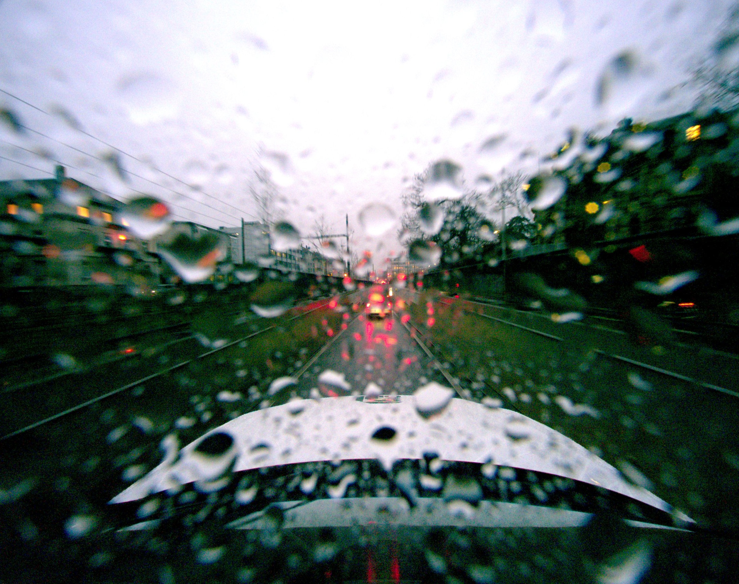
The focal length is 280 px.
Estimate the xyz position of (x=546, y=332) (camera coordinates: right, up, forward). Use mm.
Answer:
(2599, -627, 4172)

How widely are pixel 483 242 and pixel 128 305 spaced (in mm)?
26564

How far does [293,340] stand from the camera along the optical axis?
7.37 m

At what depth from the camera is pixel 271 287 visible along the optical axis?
6553 millimetres

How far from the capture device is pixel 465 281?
888 cm

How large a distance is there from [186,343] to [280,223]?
761 cm

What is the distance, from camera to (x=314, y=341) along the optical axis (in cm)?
878

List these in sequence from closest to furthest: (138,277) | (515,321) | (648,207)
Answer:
(138,277) → (515,321) → (648,207)

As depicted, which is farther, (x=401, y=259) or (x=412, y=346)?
(x=401, y=259)

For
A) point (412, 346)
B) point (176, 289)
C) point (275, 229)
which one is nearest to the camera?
point (176, 289)

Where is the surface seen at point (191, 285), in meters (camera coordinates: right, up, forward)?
(-2.52, 0.07, 3.81)

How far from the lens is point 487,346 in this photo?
6.59 metres

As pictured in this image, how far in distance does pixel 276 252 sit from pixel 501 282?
24.2 feet

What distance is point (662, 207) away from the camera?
116 feet

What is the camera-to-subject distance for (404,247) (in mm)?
60115

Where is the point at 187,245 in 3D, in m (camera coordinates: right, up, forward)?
(-36.08, 8.44, 53.25)

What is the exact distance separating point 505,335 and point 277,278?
5.38 metres

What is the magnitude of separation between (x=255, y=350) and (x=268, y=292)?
1.69 metres

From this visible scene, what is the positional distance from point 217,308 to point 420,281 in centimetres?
1576

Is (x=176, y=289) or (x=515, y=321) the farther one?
(x=515, y=321)

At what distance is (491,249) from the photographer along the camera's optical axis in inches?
890

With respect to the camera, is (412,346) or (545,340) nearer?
(545,340)

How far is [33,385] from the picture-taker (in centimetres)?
187
